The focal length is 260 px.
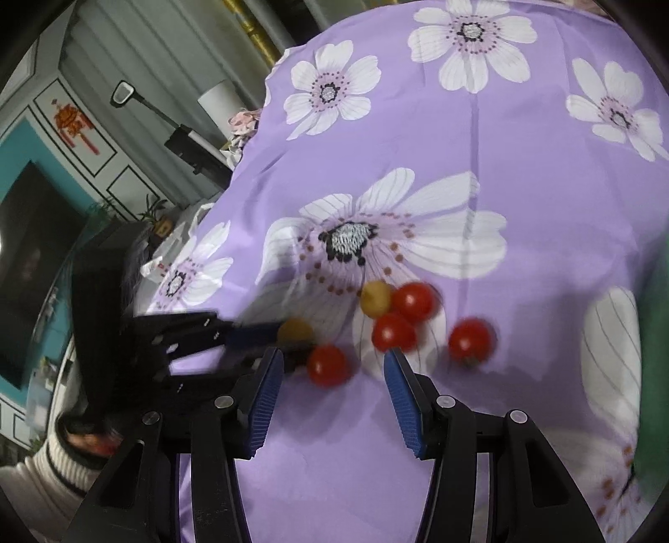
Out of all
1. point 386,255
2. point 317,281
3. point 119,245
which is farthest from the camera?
point 317,281

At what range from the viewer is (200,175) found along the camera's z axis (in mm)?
1599

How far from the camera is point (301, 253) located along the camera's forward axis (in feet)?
0.734

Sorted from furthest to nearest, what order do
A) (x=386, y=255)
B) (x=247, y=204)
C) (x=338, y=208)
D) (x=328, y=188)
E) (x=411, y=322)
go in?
(x=247, y=204) → (x=328, y=188) → (x=338, y=208) → (x=386, y=255) → (x=411, y=322)

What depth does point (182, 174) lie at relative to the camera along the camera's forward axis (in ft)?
5.390

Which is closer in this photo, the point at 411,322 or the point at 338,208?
the point at 411,322

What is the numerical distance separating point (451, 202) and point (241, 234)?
0.271m

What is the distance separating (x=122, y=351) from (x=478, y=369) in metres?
0.192

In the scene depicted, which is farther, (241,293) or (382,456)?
(241,293)

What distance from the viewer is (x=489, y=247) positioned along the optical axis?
14.3cm

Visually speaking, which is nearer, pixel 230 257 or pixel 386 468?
pixel 386 468

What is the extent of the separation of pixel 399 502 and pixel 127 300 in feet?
0.581

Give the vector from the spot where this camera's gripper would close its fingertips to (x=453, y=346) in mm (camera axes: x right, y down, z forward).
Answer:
(69, -2, 7)

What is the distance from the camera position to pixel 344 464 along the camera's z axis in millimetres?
136

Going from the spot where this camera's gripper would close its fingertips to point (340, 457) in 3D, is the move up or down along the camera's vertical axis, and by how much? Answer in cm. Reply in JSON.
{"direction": "down", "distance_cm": 7.4}

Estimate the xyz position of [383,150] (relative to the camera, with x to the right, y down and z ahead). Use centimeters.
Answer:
(6.8, -18.5, 31.1)

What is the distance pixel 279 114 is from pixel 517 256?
60.9 cm

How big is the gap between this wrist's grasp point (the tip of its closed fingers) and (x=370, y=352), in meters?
0.054

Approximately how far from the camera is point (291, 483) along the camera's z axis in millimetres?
139

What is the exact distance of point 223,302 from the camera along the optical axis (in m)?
0.282

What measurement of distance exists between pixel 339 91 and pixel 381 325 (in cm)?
51.5

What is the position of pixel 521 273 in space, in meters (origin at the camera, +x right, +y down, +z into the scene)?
(0.118, -0.008, 0.131)

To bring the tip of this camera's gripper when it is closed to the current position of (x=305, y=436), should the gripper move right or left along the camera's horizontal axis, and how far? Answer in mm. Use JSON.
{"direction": "left", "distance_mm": 20}

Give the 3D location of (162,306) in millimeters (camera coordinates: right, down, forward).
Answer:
(-275, 32, 350)

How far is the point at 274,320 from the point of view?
8.36 inches

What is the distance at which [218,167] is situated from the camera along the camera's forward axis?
1.189 metres

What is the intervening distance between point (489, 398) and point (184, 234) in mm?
983
